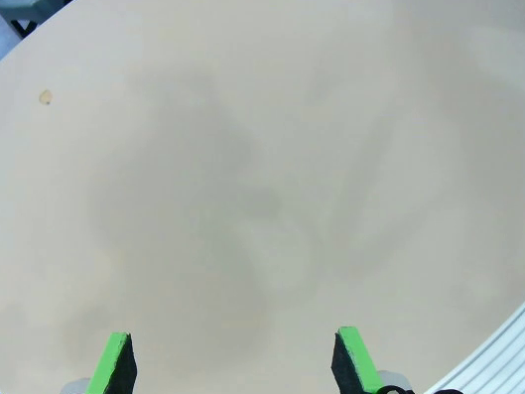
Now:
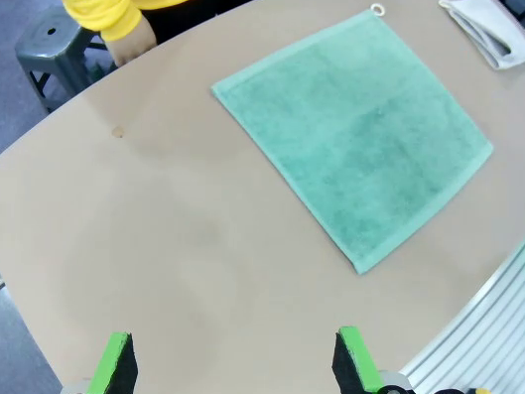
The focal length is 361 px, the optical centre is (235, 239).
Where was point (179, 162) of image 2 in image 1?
[116, 132]
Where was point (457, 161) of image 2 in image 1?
[505, 133]
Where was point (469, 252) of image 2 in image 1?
[511, 260]
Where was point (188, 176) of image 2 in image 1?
[126, 151]
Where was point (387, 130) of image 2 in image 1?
[413, 83]
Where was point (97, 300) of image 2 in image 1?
[28, 310]
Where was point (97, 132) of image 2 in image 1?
[23, 99]
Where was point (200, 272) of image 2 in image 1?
[143, 282]
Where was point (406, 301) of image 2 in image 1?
[420, 326]
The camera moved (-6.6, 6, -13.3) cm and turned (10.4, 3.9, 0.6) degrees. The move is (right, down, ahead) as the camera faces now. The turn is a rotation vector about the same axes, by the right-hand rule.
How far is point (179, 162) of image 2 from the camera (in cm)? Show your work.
In image 1: (116, 132)
Lens distortion: too large to triangulate
Estimated depth ~ 46.9 cm
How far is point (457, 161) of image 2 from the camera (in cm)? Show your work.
In image 1: (505, 133)
Lens distortion: too large to triangulate
Estimated depth ~ 48.3 cm
